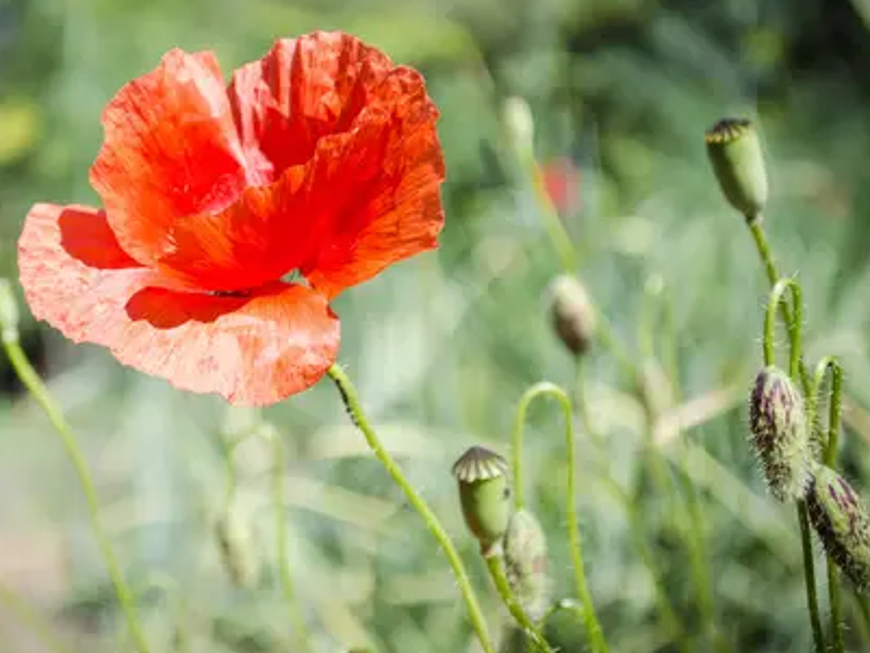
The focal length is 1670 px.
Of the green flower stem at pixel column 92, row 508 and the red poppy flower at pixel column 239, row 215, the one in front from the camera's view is the red poppy flower.
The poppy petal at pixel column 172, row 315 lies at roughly 0.270 meters from the camera.
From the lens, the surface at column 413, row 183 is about 0.264 meters away.
